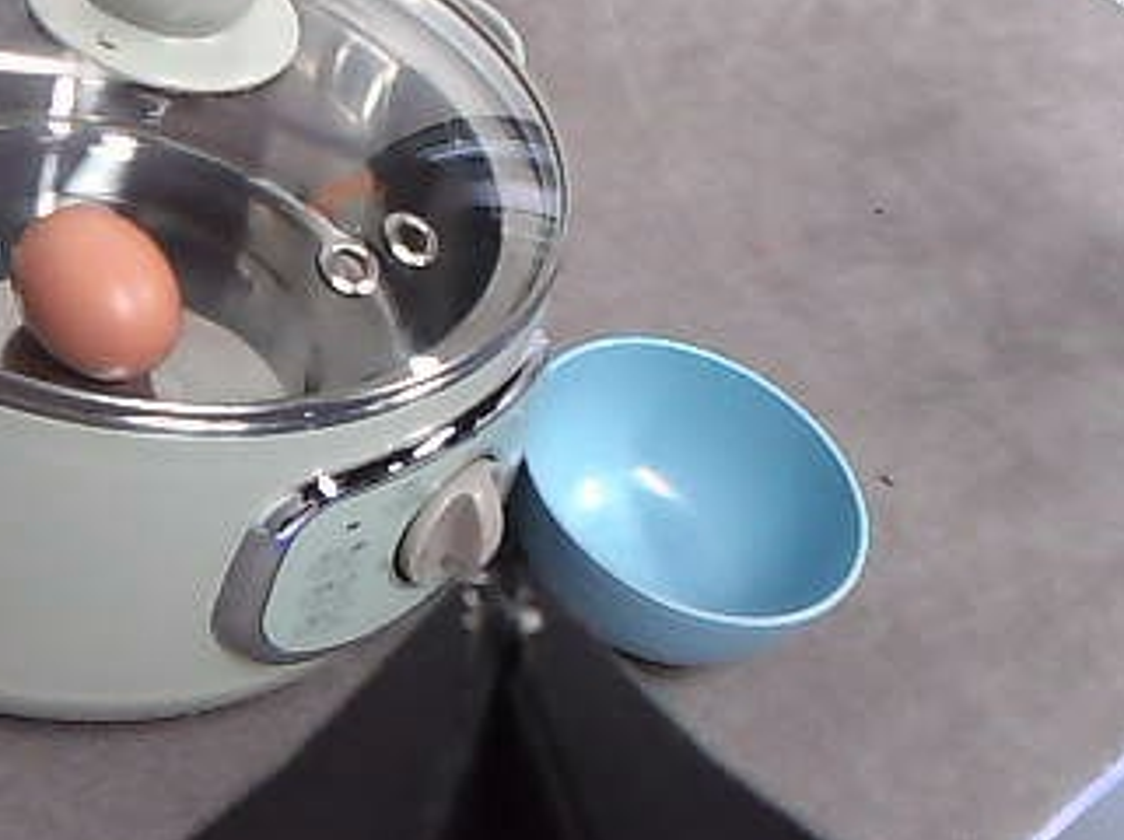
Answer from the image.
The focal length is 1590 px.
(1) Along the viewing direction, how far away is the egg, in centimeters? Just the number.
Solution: 44.8
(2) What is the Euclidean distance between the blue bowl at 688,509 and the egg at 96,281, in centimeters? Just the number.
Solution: 22.0
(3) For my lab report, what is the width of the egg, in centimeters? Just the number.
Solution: 5.4
